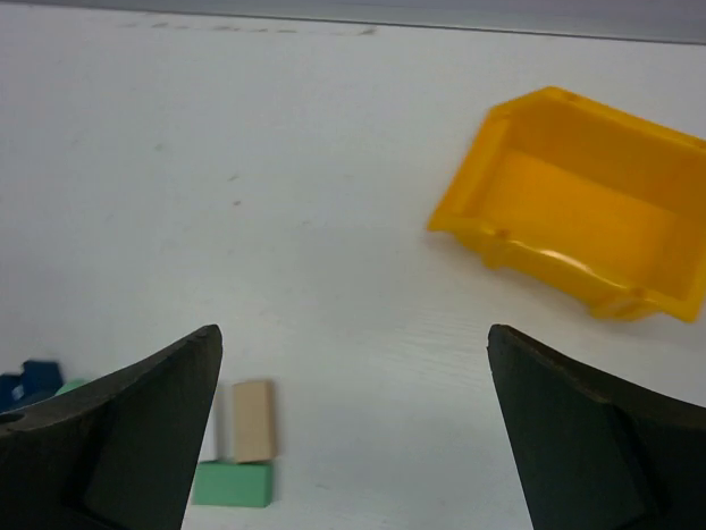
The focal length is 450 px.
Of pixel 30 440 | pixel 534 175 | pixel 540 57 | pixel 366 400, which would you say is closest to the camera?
pixel 30 440

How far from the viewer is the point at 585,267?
271 mm

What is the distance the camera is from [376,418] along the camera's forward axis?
0.346 m

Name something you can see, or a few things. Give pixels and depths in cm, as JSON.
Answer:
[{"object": "tan block", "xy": [252, 419], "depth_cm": 36.2}]

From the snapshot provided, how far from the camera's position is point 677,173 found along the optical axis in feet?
0.998

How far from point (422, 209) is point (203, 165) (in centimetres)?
22.1

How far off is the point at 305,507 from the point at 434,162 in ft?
0.996

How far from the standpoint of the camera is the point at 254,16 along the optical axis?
0.487 metres

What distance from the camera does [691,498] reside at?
5.9cm

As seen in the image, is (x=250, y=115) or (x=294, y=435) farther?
(x=250, y=115)

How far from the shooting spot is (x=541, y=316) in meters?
0.344

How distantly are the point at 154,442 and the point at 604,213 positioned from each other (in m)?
0.367

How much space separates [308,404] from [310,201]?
17.8 cm

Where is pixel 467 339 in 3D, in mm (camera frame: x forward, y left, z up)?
(350, -90, -59)

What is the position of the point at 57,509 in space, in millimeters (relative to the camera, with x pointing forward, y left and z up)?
(68, 45, -37)

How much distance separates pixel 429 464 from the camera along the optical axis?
0.329 meters

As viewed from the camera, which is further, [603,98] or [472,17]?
[472,17]

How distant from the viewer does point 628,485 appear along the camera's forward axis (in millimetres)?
71
